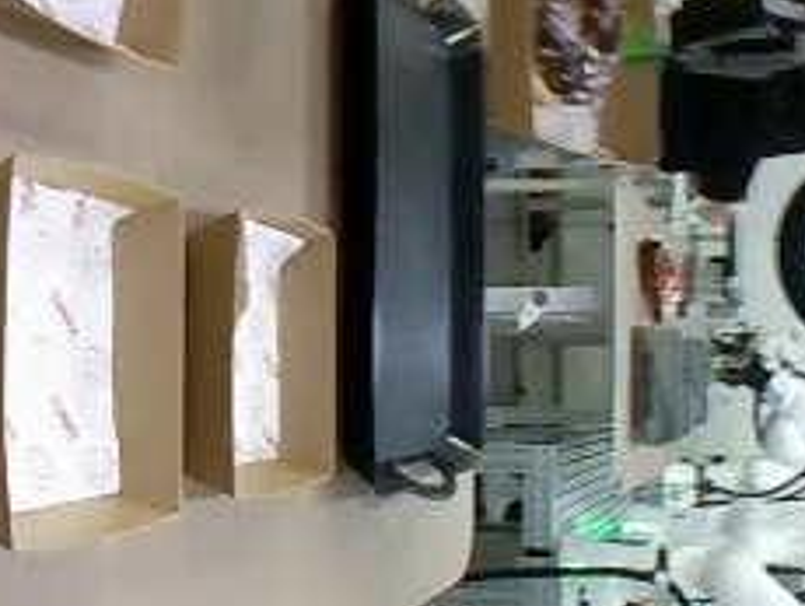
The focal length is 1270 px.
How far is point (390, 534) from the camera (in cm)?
92.8
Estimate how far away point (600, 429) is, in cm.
283.9
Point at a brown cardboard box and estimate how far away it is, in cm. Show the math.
Location: (145, 243)
Opposite edges: (70, 162), (70, 544)
Size in the image = 544 - 162 = 382 px
Real size ≈ 15.7 cm
Depth = focal length × real size / size in the image = 1270 × 15.7 / 382 = 52.2 cm
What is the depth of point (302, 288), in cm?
75.9
